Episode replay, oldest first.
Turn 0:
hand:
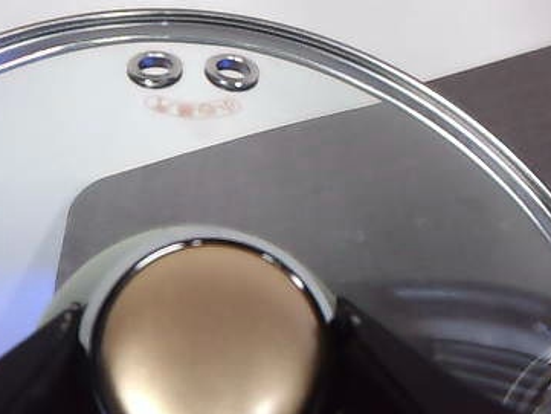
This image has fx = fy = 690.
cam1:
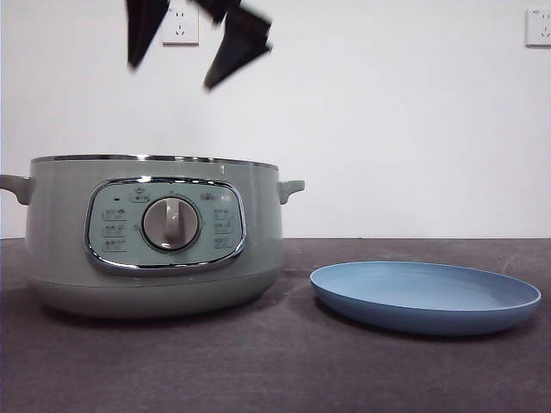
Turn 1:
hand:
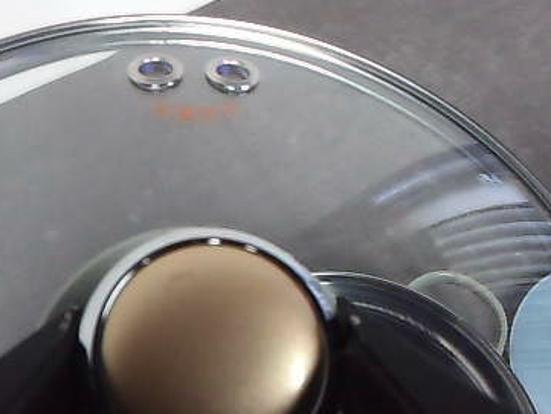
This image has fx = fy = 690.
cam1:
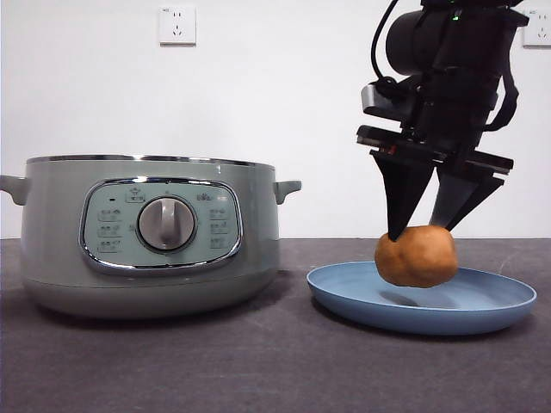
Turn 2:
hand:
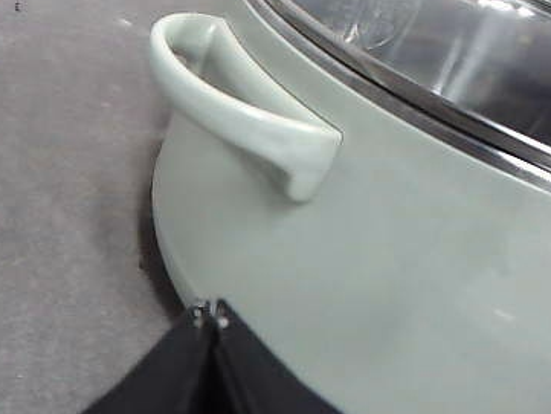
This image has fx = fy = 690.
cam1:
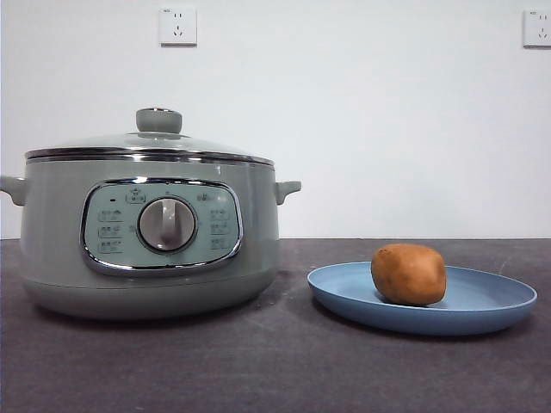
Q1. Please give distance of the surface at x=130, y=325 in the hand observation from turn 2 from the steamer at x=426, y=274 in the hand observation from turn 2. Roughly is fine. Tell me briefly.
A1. Best guess: 125 mm.

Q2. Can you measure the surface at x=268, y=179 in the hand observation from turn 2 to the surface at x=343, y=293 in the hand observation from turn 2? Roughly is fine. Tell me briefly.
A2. Best guess: 44 mm.

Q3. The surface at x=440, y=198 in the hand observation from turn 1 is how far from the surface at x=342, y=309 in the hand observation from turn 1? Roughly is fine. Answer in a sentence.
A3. My estimate is 94 mm.

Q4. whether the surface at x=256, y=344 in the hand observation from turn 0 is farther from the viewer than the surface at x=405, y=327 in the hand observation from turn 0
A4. no

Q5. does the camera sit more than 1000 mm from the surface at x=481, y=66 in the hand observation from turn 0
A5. no

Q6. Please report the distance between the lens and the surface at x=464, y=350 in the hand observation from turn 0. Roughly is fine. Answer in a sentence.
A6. It's about 226 mm away.

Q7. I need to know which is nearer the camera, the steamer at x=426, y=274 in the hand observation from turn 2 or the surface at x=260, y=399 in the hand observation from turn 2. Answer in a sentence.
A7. That's the surface at x=260, y=399 in the hand observation from turn 2.

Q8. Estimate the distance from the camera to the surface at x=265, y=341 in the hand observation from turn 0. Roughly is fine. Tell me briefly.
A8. Looks like 110 mm.

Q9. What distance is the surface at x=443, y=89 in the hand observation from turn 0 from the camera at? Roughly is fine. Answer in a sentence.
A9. Its depth is about 858 mm.

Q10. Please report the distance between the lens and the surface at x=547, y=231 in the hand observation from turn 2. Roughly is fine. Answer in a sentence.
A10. The camera is 191 mm from the surface at x=547, y=231 in the hand observation from turn 2.

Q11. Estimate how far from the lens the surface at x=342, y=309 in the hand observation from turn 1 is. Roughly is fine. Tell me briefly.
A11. 126 mm from the camera.

